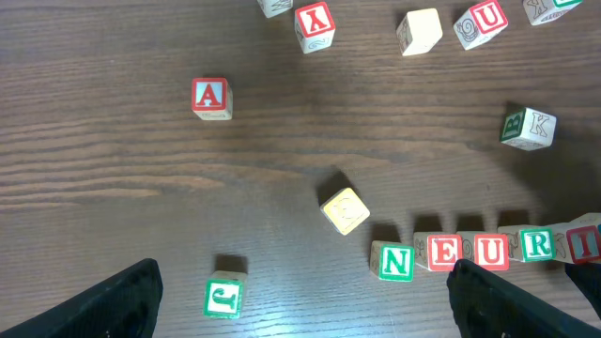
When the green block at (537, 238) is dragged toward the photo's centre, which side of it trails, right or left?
right

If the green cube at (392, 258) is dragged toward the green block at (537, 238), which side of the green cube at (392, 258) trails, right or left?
left

